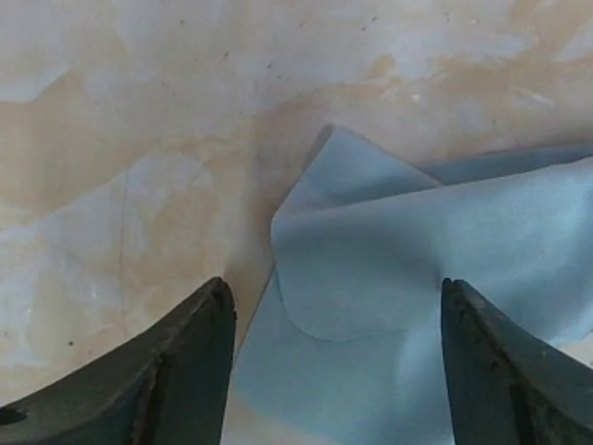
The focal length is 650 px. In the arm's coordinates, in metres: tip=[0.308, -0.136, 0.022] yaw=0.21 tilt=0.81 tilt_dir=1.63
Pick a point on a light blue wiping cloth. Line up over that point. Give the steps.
Light blue wiping cloth: pixel (554, 230)
Going straight down, the gripper lands at: (334, 293)
Error right in the image ≈ 0.047 m
Error up in the image ≈ 0.015 m
Image right, in the arm's axes = (cos(yaw), sin(yaw)) = (cos(0.21), sin(0.21)) = (0.978, 0.208)
Image up, in the arm's axes = (-sin(yaw), cos(yaw)) = (-0.208, 0.978)
Move = error right * image right + error up * image up = 0.047 * (0.978, 0.208) + 0.015 * (-0.208, 0.978) = (0.043, 0.024) m
Goal = tip + move = (0.308, -0.136) + (0.043, 0.024) = (0.351, -0.112) m
Distance to move = sqrt(0.043^2 + 0.024^2) = 0.049 m
Lined up before moving (within 0.02 m)? 0.049 >= 0.02, so no
